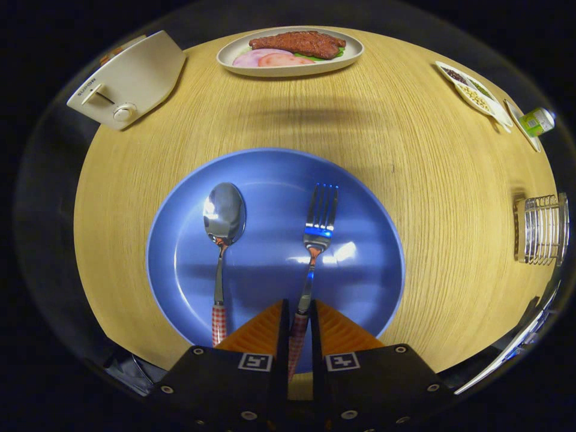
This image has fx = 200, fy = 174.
Looking through the camera, the spoon at x=223, y=219 is about 14.6 cm away.
Of pixel x=246, y=86 and the table at x=421, y=198, the lower depth value goes to the table at x=421, y=198.
The estimated depth of the fork at x=314, y=252 from the camera is 14.3 cm.
Along the camera's viewing axis, pixel x=394, y=169 is 15.5 cm out.
As the crow flies, the plate at x=193, y=240 to the fork at x=314, y=252 is 10.3 cm.
